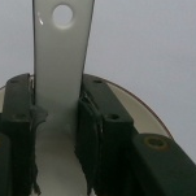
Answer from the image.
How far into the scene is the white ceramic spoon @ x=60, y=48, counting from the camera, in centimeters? Approx. 8.9 cm.
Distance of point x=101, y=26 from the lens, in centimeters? Approx. 26.8 cm.
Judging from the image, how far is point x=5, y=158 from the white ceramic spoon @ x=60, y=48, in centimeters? Approx. 4.0 cm.
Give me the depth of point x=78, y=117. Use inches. Approx. 3.8 in.
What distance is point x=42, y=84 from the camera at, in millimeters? Approx. 93 mm.
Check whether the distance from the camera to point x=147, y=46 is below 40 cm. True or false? True.
